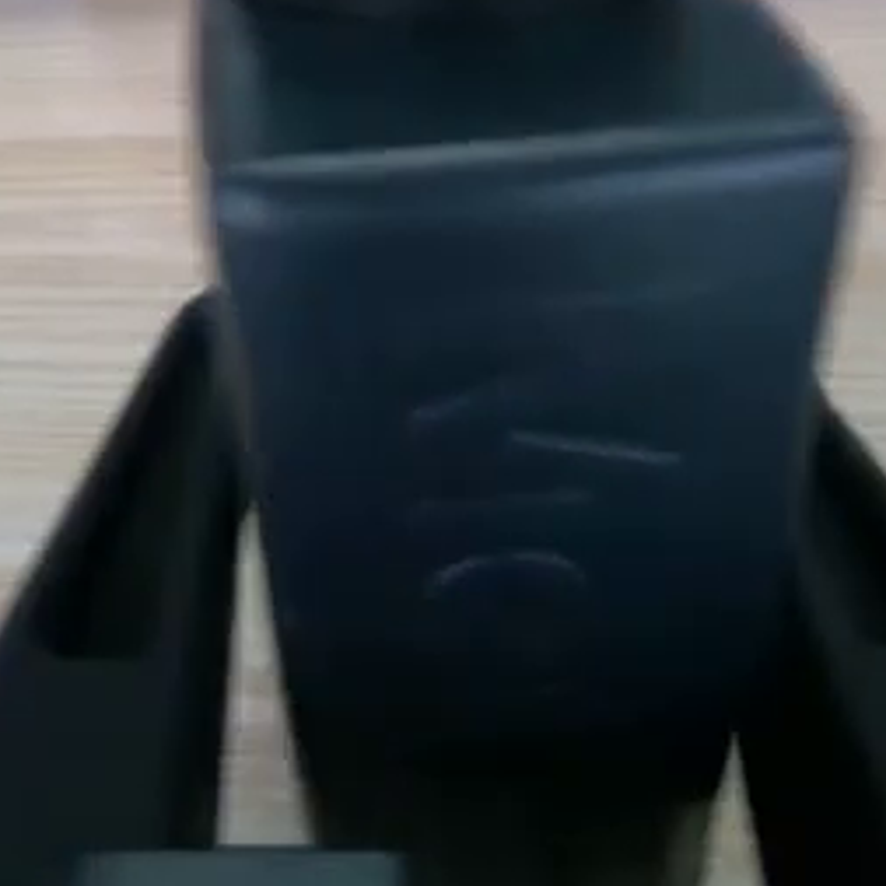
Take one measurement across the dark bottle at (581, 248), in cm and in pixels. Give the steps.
Real span ~ 3.3 cm
Opposite edges: (215, 248), (835, 248)
Span in the image = 835 - 215 = 620 px
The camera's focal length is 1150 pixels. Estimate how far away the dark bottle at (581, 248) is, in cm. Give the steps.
Depth = focal length * real span / span in the image = 1150 * 3.3 / 620 = 6.1 cm
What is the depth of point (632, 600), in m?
0.076
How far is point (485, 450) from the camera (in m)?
0.068
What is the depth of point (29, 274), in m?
0.252
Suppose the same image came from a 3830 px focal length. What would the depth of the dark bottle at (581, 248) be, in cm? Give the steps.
Depth = focal length * real span / span in the image = 3830 * 3.3 / 620 = 20.4 cm
